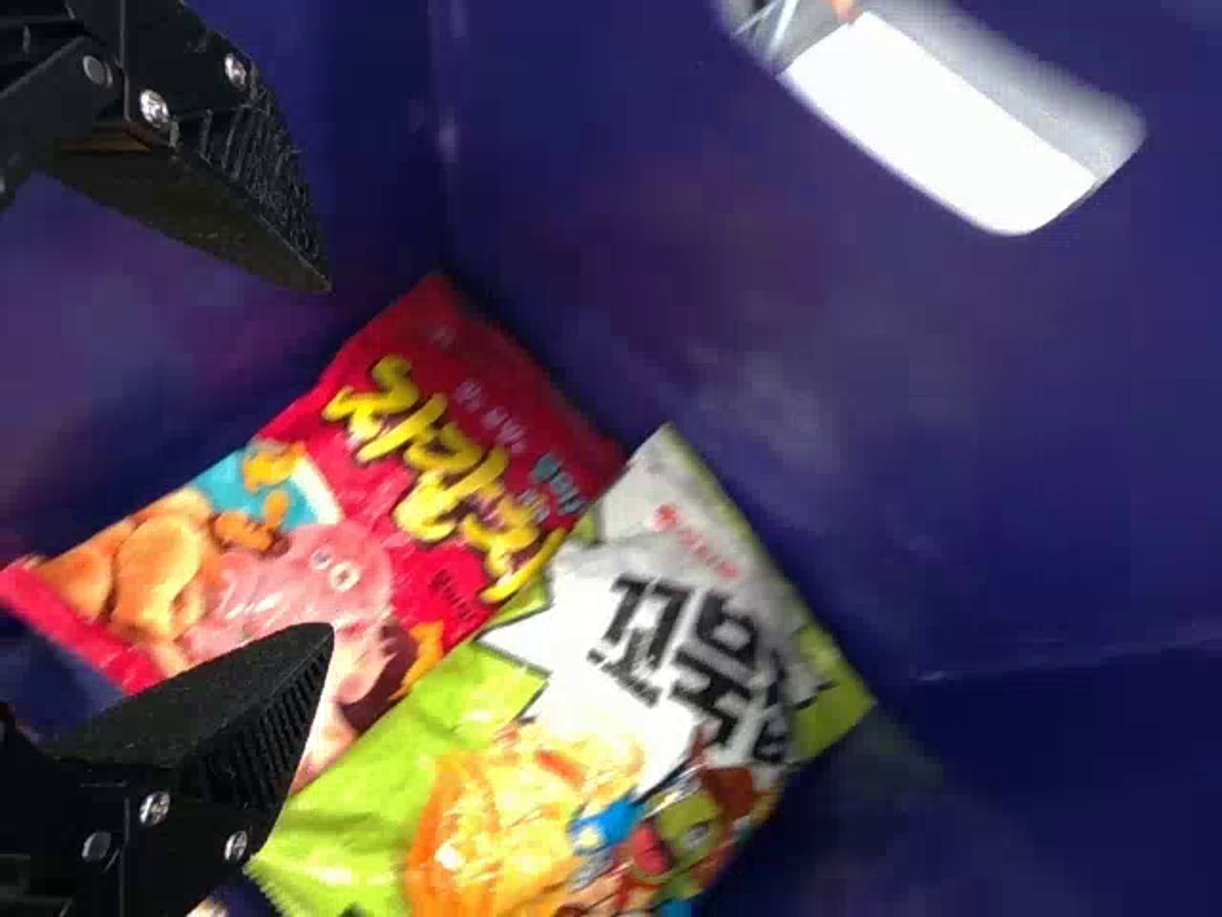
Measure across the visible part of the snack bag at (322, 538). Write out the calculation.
Actual size ≈ 12.5 cm
Edge pixels: (243, 450), (434, 664)
Size in pixels = sqrt((434 - 243)^2 + (664 - 450)^2) = 287 px
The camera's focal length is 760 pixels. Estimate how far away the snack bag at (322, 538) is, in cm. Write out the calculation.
Depth = focal length * actual size / size in pixels = 760 * 12.5 / 287 = 33.1 cm
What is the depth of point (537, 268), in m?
0.346
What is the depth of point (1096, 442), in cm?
20.0
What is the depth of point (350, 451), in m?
0.328
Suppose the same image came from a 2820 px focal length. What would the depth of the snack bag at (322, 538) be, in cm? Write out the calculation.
Depth = focal length * actual size / size in pixels = 2820 * 12.5 / 287 = 122.8 cm
